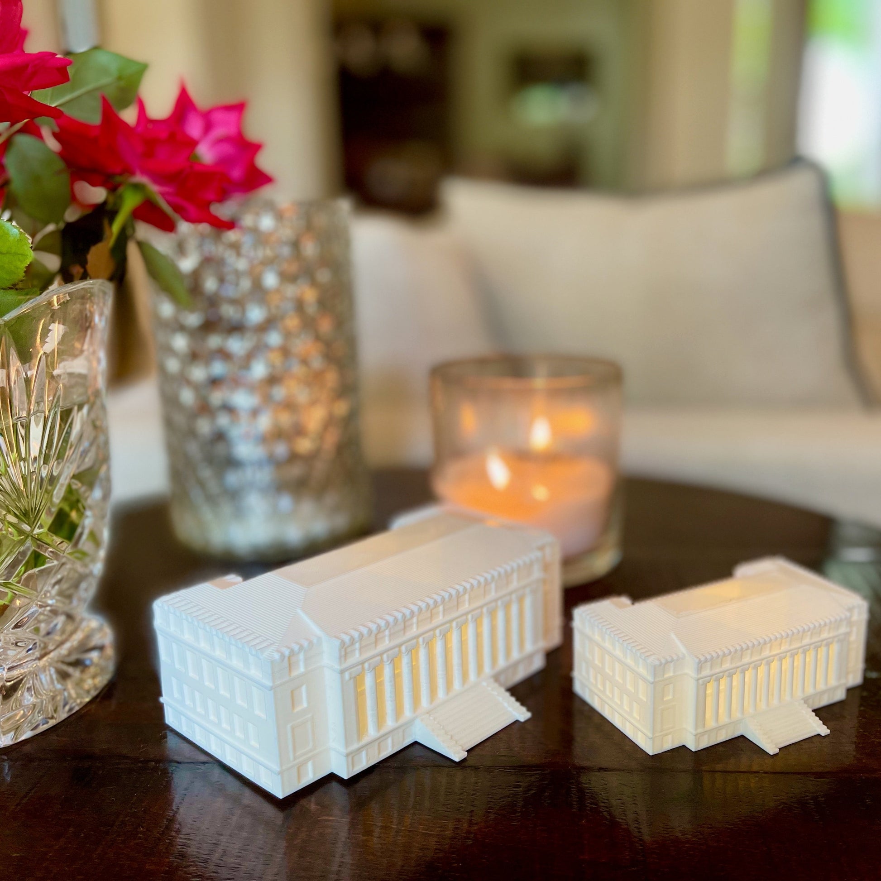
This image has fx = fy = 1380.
Along its longest axis, the silver votive holder near (x=262, y=385) measures 0.18m.
To fit around the glass candle jar, the fingers should spread 0.10m.
Comparing the 3d printed architectural model near (x=361, y=651) with the silver votive holder near (x=262, y=385), the object at greater depth is the silver votive holder.
The real-world width of the silver votive holder near (x=262, y=385) is close to 0.10m.
